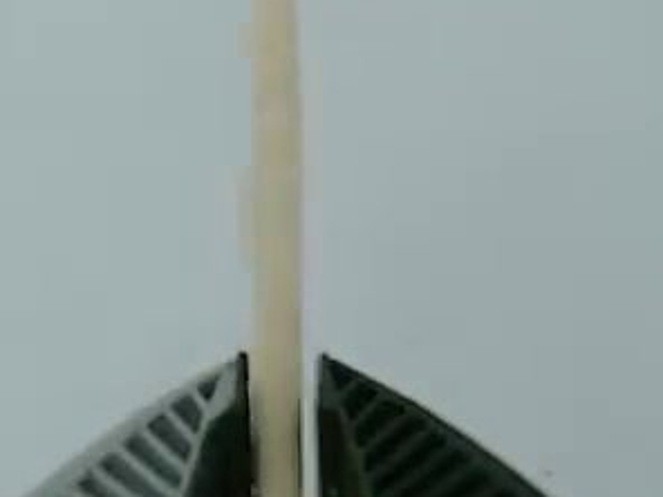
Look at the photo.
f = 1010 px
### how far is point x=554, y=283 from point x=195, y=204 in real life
13.5 centimeters

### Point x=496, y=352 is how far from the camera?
36.4 centimeters

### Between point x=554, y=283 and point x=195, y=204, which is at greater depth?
point x=554, y=283

